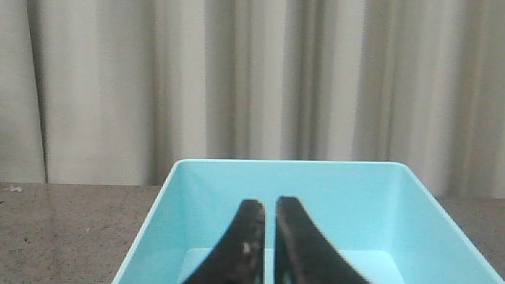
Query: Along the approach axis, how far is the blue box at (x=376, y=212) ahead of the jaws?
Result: approximately 33.8 cm
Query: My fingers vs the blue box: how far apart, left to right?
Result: 11.9 cm right
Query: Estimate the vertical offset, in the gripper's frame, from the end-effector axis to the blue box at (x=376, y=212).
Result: 19.5 cm down
